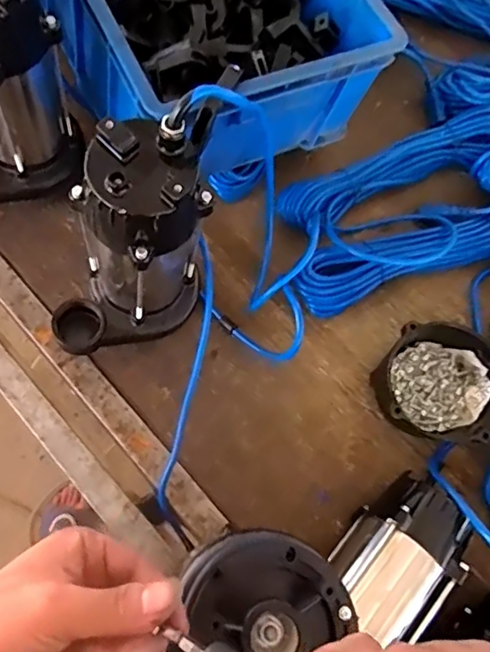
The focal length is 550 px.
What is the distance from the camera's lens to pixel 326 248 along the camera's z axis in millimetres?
675

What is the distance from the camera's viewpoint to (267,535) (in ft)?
1.162

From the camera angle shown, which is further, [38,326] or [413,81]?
[413,81]

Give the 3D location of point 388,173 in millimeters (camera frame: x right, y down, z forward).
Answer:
(183, -198, 743)

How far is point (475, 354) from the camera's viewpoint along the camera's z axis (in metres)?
0.645

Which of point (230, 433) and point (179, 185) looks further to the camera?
point (230, 433)

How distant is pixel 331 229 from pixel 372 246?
0.055 meters

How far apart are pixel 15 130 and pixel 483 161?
1.916 ft

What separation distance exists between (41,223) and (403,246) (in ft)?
1.443

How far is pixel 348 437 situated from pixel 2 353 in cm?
41.2

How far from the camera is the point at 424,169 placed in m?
0.773

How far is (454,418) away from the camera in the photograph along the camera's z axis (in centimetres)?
65.0

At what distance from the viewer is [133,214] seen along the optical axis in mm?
391

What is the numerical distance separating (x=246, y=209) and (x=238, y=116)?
0.171m

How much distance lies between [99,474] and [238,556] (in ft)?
0.924

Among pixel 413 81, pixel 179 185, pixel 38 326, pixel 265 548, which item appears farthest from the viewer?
pixel 413 81

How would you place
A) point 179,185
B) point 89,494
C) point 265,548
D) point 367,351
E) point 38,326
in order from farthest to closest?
point 367,351 → point 38,326 → point 89,494 → point 179,185 → point 265,548

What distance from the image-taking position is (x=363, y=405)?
0.658m

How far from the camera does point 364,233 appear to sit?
733 mm

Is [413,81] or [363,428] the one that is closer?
[363,428]

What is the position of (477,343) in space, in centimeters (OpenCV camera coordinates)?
(25.8, 2.1, 64.3)

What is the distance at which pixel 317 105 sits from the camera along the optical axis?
62.4 cm

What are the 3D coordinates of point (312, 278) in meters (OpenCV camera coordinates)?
(0.079, -0.056, 0.669)
